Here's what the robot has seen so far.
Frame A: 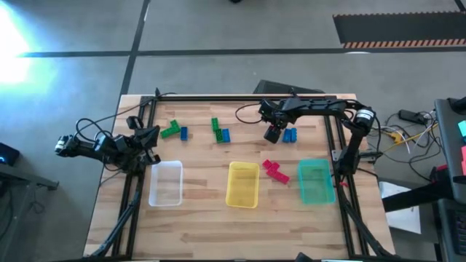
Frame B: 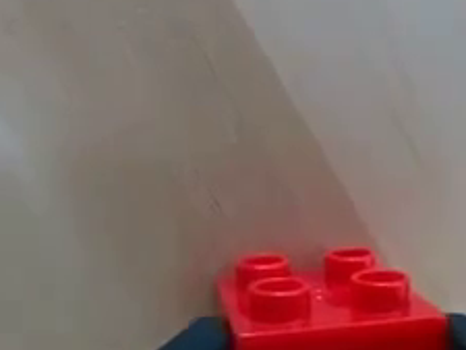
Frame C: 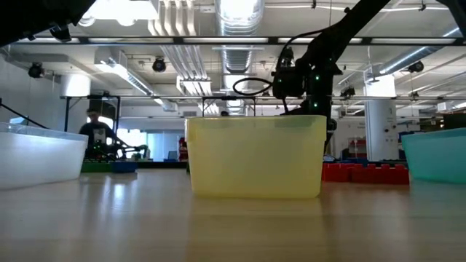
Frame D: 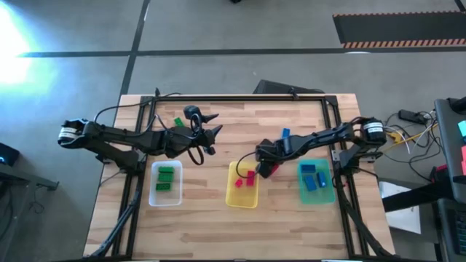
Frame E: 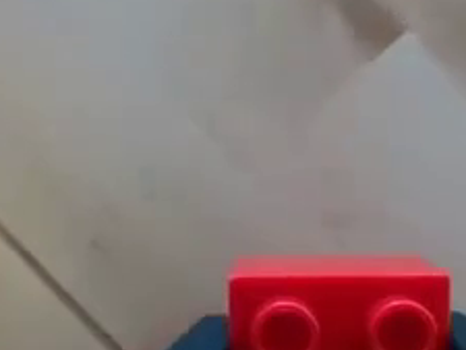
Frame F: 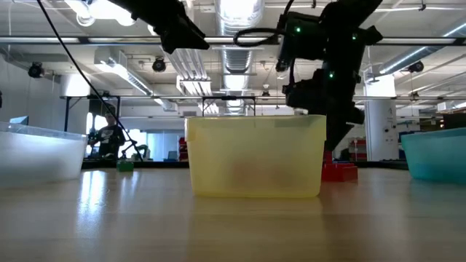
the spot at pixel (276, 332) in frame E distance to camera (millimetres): 94
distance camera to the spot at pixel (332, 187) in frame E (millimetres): 135
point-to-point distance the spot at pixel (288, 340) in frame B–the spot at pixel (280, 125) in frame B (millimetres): 45
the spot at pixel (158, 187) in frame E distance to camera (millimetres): 137
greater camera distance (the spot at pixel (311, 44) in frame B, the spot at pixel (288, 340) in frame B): spot at pixel (311, 44) in frame B
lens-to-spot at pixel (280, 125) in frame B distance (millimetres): 127
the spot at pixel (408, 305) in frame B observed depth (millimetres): 104
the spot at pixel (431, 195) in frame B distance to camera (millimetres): 132
